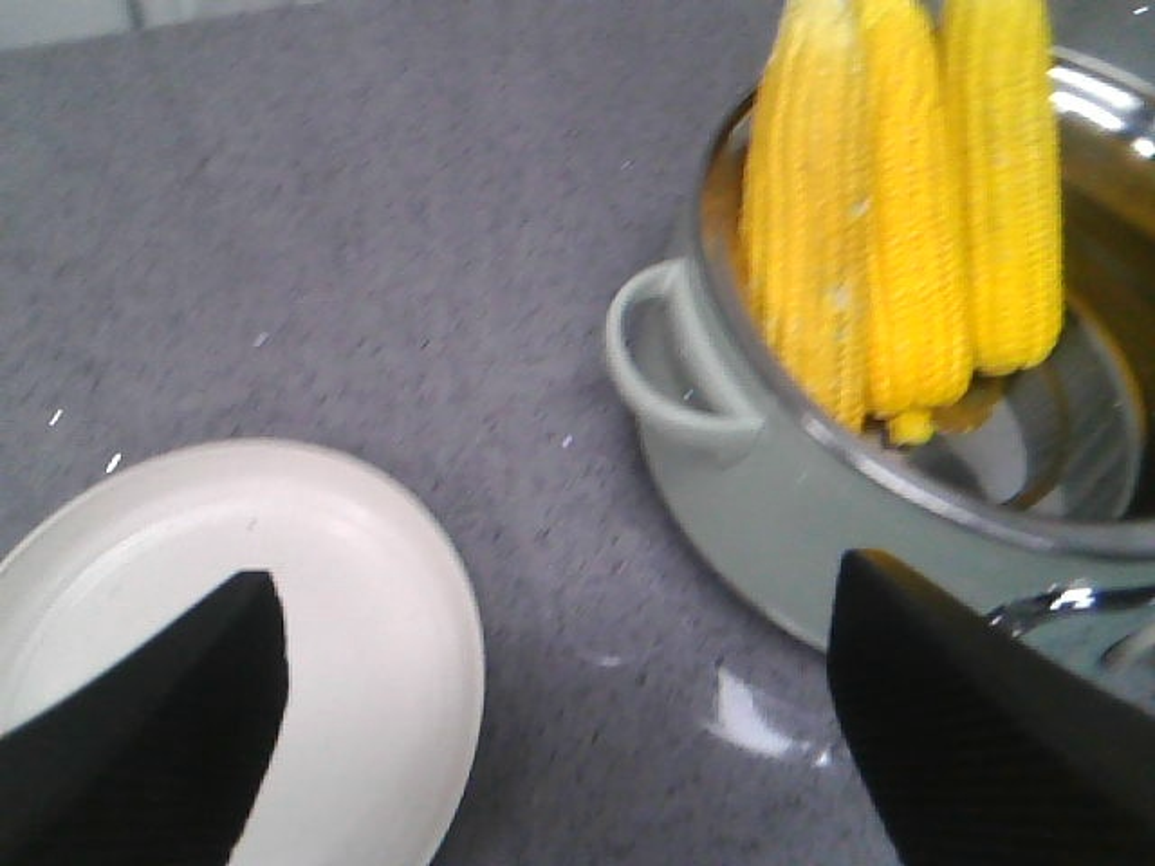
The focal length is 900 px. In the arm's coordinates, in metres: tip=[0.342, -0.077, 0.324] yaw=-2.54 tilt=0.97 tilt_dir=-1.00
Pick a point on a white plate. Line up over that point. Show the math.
White plate: at (370, 765)
Going straight down, the gripper lands at: (500, 864)
Error right in the picture: about -0.048 m
Error up in the picture: about 0.031 m
Picture right, in the arm's axes = (cos(yaw), sin(yaw)) = (cos(-2.54), sin(-2.54)) = (-0.824, -0.566)
Picture up, in the arm's axes = (-sin(yaw), cos(yaw)) = (0.566, -0.824)
Move = error right * picture right + error up * picture up = -0.048 * (-0.824, -0.566) + 0.031 * (0.566, -0.824) = (0.057, 0.002) m
Target = tip + move = (0.342, -0.077) + (0.057, 0.002) = (0.399, -0.075) m
Length of the move = sqrt(0.057^2 + 0.002^2) = 0.057 m
Already lined up (within 0.02 m)? 0.057 >= 0.02, so no
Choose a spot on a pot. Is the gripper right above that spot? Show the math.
Pot: at (988, 531)
Going straight down, the gripper lands at: (500, 864)
Error right in the picture: about 0.137 m
Error up in the picture: about 0.072 m
Picture right, in the arm's axes = (cos(yaw), sin(yaw)) = (cos(-2.54), sin(-2.54)) = (-0.824, -0.566)
Picture up, in the arm's axes = (-sin(yaw), cos(yaw)) = (0.566, -0.824)
Move = error right * picture right + error up * picture up = 0.137 * (-0.824, -0.566) + 0.072 * (0.566, -0.824) = (-0.072, -0.137) m
Target = tip + move = (0.342, -0.077) + (-0.072, -0.137) = (0.270, -0.214) m
Length of the move = sqrt((-0.072)^2 + (-0.137)^2) = 0.155 m
Lined up (within 0.02 m)? 0.155 >= 0.02, so no
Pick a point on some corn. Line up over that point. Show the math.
Corn: at (997, 40)
Going straight down, the gripper lands at: (500, 864)
Error right in the picture: about 0.178 m
Error up in the picture: about 0.262 m
Picture right, in the arm's axes = (cos(yaw), sin(yaw)) = (cos(-2.54), sin(-2.54)) = (-0.824, -0.566)
Picture up, in the arm's axes = (-sin(yaw), cos(yaw)) = (0.566, -0.824)
Move = error right * picture right + error up * picture up = 0.178 * (-0.824, -0.566) + 0.262 * (0.566, -0.824) = (0.002, -0.317) m
Target = tip + move = (0.342, -0.077) + (0.002, -0.317) = (0.344, -0.394) m
Length of the move = sqrt(0.002^2 + (-0.317)^2) = 0.317 m
Already lined up (within 0.02 m)? 0.317 >= 0.02, so no
